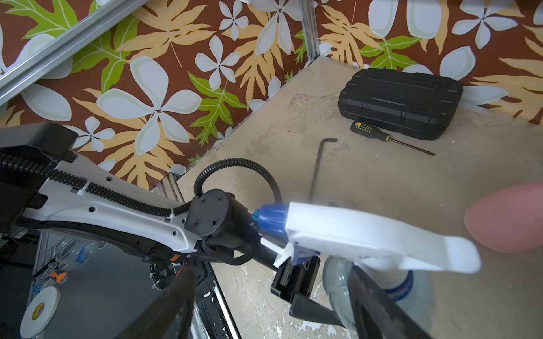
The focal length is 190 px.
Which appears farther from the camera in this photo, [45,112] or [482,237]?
[45,112]

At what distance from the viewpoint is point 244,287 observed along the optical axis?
1.410 ft

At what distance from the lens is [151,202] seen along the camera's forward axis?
250mm

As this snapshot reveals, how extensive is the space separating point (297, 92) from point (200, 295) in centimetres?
64.8

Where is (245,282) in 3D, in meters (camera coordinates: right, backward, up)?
(-0.056, -0.435, -0.242)

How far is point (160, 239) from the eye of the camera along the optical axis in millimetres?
247

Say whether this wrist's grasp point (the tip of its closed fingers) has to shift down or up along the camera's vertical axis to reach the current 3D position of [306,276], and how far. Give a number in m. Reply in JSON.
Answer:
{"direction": "down", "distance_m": 0.070}

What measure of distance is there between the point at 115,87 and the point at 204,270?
19.34 inches

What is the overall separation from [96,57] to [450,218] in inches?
32.28

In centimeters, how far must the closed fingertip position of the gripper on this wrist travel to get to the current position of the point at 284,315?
36.2

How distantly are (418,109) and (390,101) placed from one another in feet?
0.20

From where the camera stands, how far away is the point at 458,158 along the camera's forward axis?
41.0 cm

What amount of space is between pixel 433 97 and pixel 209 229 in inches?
20.69

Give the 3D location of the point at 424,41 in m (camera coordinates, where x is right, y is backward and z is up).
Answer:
(0.387, -0.477, 0.298)

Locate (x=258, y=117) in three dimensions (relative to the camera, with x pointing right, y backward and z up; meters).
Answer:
(-0.044, -0.701, 0.177)

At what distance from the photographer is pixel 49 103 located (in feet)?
1.42

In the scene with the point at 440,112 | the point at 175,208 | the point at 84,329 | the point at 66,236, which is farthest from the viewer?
the point at 66,236

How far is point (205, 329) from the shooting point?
0.41 metres

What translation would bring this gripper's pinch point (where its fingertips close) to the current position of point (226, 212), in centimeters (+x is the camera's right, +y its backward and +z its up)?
(-5.0, -11.9, 0.5)

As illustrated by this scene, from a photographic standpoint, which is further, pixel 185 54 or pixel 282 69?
pixel 282 69

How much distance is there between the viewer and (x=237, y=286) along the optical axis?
0.44 metres

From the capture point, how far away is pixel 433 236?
0.09 metres

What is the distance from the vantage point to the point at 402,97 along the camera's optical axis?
0.45 metres

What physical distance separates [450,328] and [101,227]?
21.98 inches

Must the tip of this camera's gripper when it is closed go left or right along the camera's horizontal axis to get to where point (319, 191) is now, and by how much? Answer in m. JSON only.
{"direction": "right", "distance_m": 0.122}

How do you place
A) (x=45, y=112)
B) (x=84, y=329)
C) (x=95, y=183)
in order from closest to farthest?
(x=95, y=183) → (x=45, y=112) → (x=84, y=329)

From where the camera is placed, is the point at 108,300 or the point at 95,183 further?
the point at 108,300
